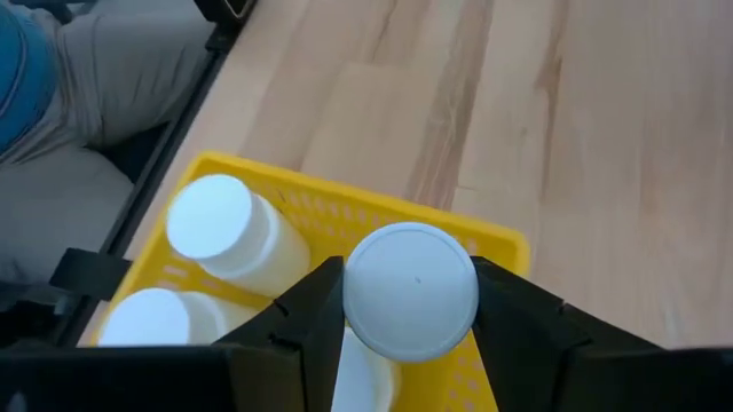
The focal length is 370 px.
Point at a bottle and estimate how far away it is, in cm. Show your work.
Location: (230, 232)
Edge pixels: (214, 275), (264, 199)
Span in the image = √((264 - 214)² + (275 - 199)²) = 91 px
True span ≈ 3.7 cm
Distance = focal length · true span / span in the image = 370 · 3.7 / 91 = 15.0 cm
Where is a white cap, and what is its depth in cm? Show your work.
Location: (410, 282)
Edge pixels: (411, 223), (411, 361)
Span in the image = 361 - 223 = 138 px
True span ≈ 3.4 cm
Distance = focal length · true span / span in the image = 370 · 3.4 / 138 = 9.1 cm
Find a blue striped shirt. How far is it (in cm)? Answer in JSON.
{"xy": [26, 55], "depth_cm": 61.2}
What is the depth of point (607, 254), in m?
0.183
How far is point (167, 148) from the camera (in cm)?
25.5
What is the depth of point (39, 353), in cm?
3.5
